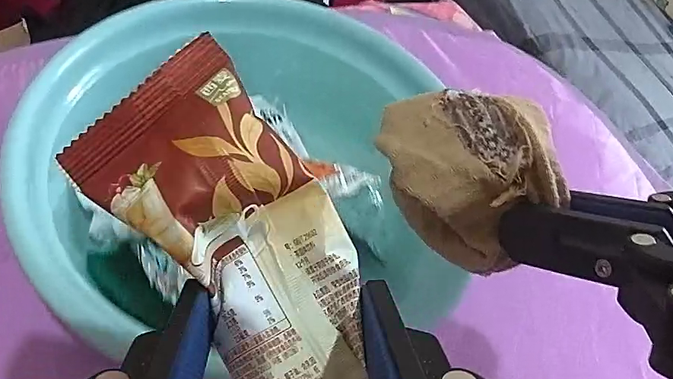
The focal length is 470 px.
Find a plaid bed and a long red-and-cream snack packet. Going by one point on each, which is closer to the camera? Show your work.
Plaid bed: at (632, 27), depth ≈ 119.4 cm
Long red-and-cream snack packet: at (214, 173), depth ≈ 11.4 cm
Comparison: 11.4 < 119.4
Answer: long red-and-cream snack packet
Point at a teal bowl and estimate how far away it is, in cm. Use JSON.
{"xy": [30, 135], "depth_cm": 22.4}
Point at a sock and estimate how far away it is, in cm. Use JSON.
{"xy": [465, 173], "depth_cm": 13.7}
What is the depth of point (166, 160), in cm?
11.3
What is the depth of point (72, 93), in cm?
26.4
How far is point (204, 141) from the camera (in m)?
0.115
